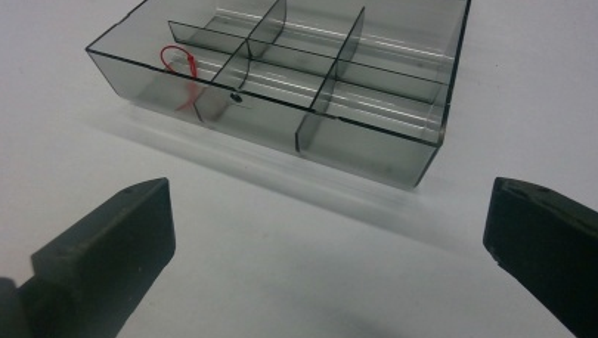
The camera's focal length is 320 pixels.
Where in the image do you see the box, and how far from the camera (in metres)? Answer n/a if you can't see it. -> column 281, row 80, 0.21 m
